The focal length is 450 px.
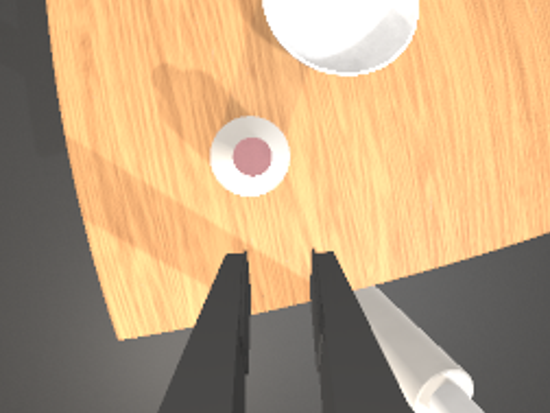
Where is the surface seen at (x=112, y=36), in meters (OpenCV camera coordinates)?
(-0.187, -0.194, 0.465)

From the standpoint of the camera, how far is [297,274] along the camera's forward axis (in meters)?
0.518

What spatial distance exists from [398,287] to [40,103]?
108.8cm

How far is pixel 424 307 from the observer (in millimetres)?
1212

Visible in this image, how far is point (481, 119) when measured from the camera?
517 millimetres

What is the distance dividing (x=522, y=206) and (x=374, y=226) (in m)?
0.216

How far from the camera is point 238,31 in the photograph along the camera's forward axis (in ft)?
1.568

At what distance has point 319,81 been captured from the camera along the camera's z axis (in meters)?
0.493

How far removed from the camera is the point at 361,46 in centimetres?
48.3

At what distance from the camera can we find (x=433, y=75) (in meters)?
0.504

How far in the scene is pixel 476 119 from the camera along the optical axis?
516mm

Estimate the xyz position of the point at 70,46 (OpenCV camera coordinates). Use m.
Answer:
(-0.238, -0.183, 0.461)
